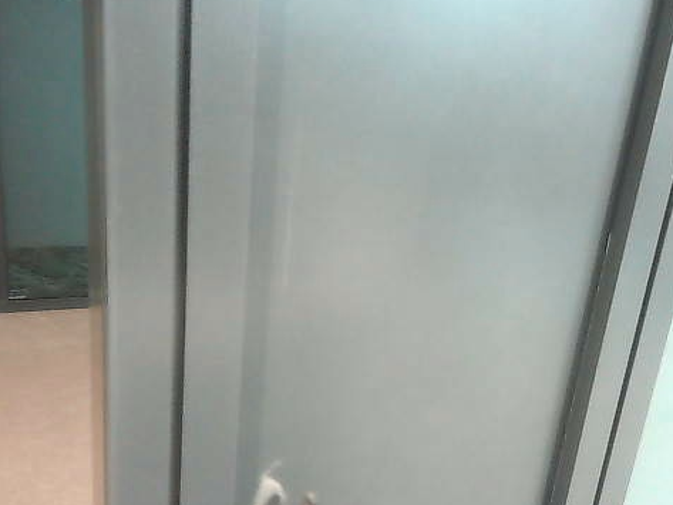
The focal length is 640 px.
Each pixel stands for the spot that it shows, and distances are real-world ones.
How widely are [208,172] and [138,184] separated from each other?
0.081 feet

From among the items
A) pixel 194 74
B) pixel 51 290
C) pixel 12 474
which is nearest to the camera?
pixel 194 74

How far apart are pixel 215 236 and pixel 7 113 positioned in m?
2.286

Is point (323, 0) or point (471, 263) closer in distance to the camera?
point (323, 0)

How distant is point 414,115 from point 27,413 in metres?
1.721

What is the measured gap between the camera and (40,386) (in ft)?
6.034

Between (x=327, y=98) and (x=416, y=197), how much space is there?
0.203 ft

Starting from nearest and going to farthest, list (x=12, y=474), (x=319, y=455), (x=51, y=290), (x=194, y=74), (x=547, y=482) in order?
(x=194, y=74) < (x=319, y=455) < (x=547, y=482) < (x=12, y=474) < (x=51, y=290)

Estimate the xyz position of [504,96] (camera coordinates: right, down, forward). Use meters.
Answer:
(0.076, -0.071, 0.294)

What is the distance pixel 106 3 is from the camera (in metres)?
0.209

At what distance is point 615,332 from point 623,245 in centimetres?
5.1

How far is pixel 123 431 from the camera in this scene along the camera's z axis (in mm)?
252

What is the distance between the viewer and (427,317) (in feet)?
1.023

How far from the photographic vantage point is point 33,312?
7.638 feet

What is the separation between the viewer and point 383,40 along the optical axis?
26.1 centimetres

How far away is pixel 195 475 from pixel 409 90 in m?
0.185

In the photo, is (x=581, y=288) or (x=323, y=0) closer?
(x=323, y=0)

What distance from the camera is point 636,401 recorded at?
1.241ft

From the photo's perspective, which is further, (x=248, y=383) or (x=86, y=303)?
(x=86, y=303)

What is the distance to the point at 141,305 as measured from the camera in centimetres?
24.1

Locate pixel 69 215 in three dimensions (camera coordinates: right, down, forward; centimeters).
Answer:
(-97.5, -13.4, 239.0)

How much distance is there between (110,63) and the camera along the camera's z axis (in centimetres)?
21.4

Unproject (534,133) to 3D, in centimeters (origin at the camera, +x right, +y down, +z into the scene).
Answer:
(9.4, -5.7, 30.7)
